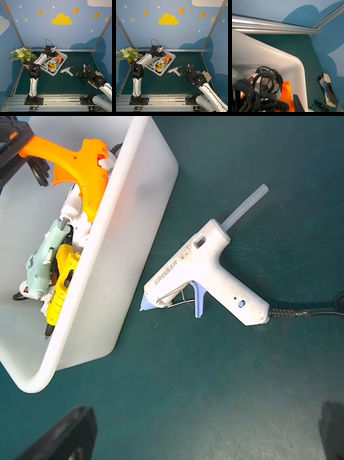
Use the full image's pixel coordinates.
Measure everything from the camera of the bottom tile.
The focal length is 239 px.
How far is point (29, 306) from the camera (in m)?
0.456
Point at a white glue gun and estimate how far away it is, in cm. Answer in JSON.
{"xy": [205, 269], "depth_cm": 31.3}
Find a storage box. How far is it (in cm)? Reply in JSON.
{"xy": [152, 177], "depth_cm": 35.7}
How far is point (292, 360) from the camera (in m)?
0.275
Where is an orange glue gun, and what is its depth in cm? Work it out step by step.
Location: (79, 168)
Opposite edges: (58, 183), (100, 140)
Size in pixels = sqrt((100 - 58)^2 + (183 - 140)^2) = 60 px
Actual size ≈ 9.2 cm
Depth = focal length * actual size / size in pixels = 239 * 9.2 / 60 = 36.6 cm
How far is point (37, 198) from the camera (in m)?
0.467
